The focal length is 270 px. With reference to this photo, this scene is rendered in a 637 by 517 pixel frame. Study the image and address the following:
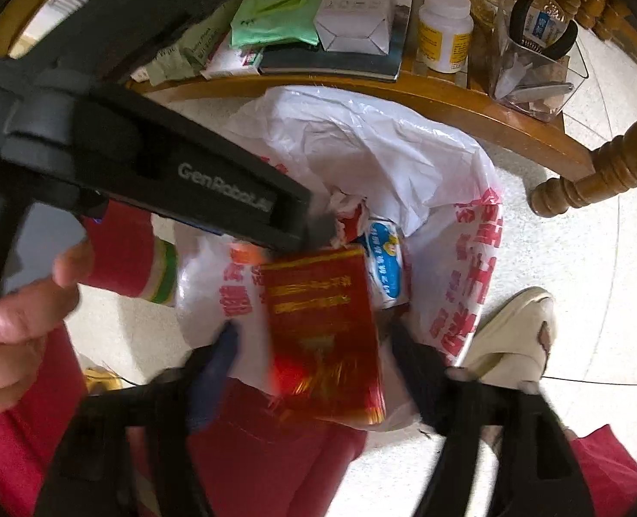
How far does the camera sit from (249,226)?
0.209 feet

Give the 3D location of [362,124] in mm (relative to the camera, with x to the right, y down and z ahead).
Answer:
(30, -92, 164)

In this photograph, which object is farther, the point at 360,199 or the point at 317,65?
the point at 360,199

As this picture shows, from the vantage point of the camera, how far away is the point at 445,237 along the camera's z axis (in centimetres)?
22.3

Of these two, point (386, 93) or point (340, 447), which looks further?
point (340, 447)

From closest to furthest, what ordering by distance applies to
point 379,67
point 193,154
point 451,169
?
point 193,154, point 451,169, point 379,67

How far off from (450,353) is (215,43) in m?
0.416

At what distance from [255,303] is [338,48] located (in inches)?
10.65

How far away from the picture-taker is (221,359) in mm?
89

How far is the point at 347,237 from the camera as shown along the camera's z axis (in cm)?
31.3

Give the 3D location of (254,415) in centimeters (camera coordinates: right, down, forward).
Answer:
(-7.3, 18.1, 26.2)

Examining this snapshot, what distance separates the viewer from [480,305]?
14.3 cm

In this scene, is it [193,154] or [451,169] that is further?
[451,169]

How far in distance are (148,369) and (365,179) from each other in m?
0.646

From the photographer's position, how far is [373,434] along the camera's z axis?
1.237 feet

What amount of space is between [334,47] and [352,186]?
16.2 centimetres

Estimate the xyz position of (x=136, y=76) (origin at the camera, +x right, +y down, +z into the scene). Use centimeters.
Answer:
(-30.4, -30.5, 28.3)

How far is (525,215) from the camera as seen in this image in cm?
31.9

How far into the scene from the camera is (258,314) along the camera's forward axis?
0.252 meters

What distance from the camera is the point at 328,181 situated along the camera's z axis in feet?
1.041

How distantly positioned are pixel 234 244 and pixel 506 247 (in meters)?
0.375

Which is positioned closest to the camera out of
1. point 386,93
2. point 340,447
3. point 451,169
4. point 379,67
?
point 451,169

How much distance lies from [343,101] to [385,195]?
131 millimetres
